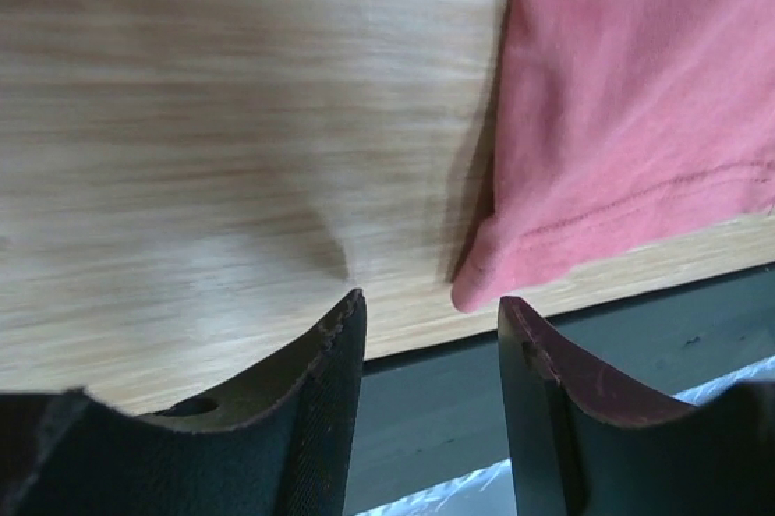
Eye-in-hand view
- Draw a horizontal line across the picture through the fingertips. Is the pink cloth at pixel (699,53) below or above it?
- above
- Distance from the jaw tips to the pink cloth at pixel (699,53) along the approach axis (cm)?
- 5.6 centimeters
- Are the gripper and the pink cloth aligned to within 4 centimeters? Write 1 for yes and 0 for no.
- 0
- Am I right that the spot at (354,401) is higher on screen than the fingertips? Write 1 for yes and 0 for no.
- 0
